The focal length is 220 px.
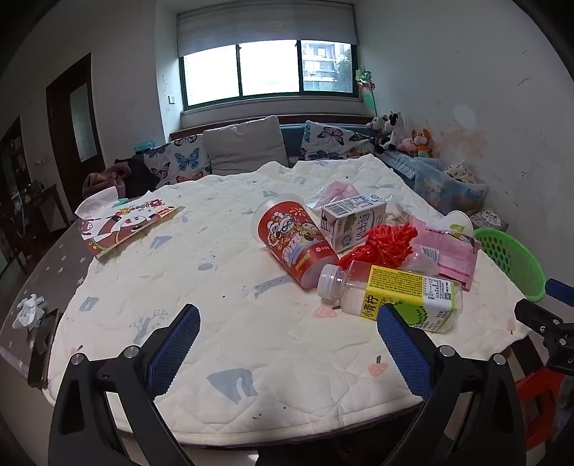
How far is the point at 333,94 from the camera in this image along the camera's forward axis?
6.920 ft

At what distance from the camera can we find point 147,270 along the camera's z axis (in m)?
0.32

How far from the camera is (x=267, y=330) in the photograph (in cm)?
22.7

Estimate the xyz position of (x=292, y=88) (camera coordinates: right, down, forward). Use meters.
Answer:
(0.078, -1.778, 2.078)

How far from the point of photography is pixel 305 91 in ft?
6.86

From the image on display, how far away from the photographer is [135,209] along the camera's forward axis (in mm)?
488

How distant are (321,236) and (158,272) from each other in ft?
0.85

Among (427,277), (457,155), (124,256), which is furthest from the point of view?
(457,155)

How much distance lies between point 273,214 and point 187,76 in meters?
2.67

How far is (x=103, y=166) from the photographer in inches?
61.98

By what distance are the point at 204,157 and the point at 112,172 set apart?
31.67 inches

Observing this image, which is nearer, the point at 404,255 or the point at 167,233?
the point at 404,255

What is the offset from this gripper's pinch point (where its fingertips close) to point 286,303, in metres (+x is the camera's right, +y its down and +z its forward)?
(0.001, 0.037, 0.126)

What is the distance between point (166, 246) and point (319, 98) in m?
2.38

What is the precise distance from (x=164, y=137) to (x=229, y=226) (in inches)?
70.55

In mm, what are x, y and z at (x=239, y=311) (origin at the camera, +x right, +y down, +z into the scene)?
(-55, 80, 250)

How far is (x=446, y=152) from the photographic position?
1.09m

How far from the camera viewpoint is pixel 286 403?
15.9 centimetres

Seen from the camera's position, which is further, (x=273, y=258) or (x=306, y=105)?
(x=306, y=105)

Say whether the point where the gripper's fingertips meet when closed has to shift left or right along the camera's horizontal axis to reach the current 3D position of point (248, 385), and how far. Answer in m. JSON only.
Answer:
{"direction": "left", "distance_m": 0.035}

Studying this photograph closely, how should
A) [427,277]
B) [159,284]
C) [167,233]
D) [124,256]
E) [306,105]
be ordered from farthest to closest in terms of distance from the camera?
[306,105] > [167,233] > [124,256] > [159,284] > [427,277]

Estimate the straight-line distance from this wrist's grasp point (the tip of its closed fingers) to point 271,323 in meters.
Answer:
0.12

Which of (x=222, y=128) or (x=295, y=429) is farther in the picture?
(x=222, y=128)

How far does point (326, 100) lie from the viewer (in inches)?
80.50

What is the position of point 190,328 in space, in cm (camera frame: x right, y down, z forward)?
(-4.6, 4.1, 9.4)

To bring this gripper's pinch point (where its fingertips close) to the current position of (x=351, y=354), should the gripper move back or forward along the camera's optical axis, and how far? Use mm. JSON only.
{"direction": "forward", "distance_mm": 64}

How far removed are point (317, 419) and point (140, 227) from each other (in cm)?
49.8
